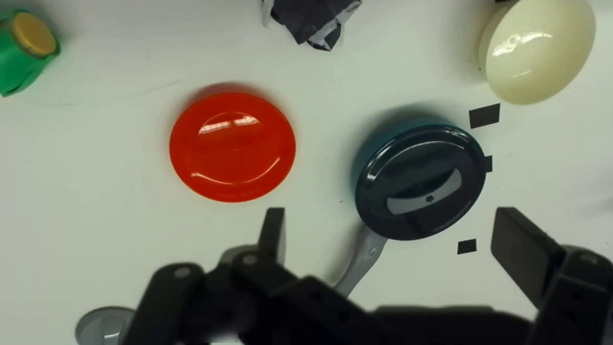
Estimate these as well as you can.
Input: Which is nearer in depth, the spot at pixel column 373, row 140 or the spot at pixel column 282, row 343?
Output: the spot at pixel column 282, row 343
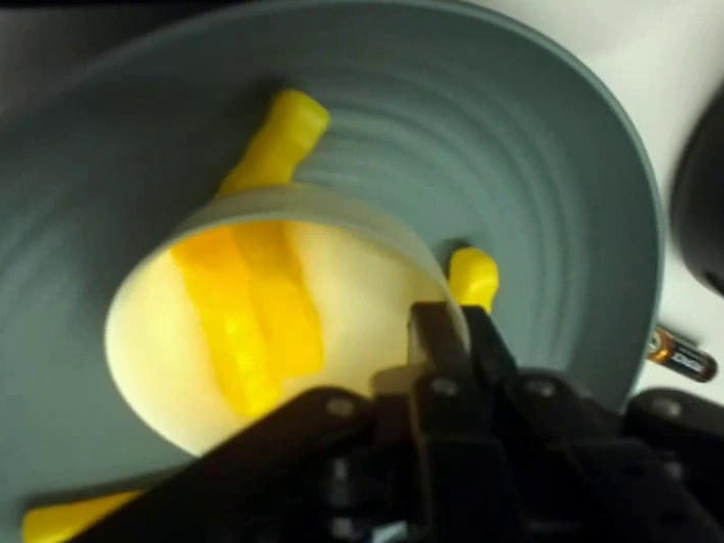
Input: Which is nearer in depth, the white bowl at column 354, row 296 or the spot at pixel column 172, row 532?
Output: the spot at pixel column 172, row 532
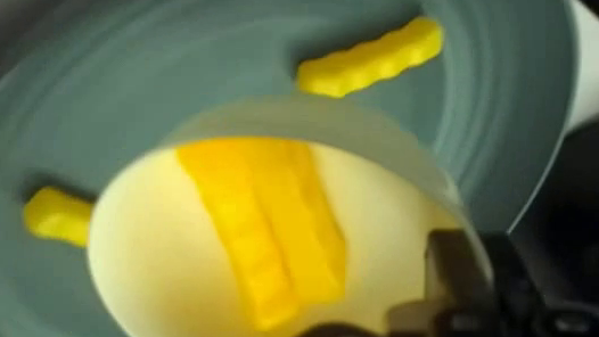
Input: Which is nearer in depth, the bowl at column 142, row 246 or the plate at column 125, row 62?
Output: the bowl
